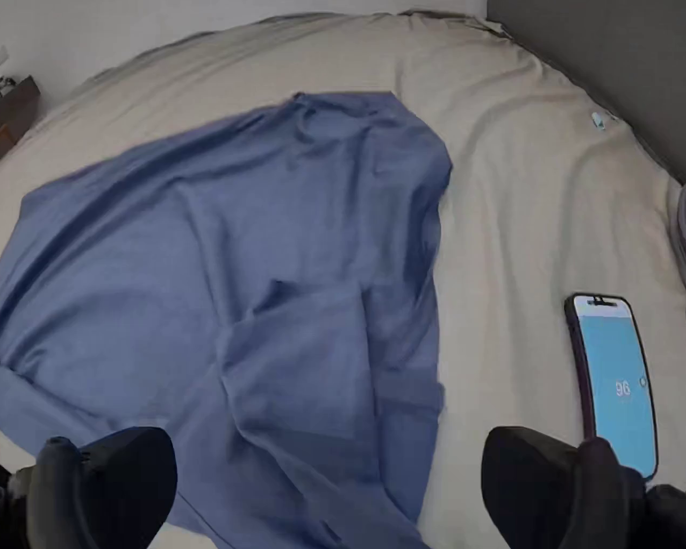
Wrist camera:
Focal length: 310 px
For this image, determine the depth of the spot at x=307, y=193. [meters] 0.282 m
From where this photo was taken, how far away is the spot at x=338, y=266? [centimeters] 22.9 cm
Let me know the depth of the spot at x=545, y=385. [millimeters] 176 mm
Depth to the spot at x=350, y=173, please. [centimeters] 28.2 cm
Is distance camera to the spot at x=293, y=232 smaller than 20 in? yes
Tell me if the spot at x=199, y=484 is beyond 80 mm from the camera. yes
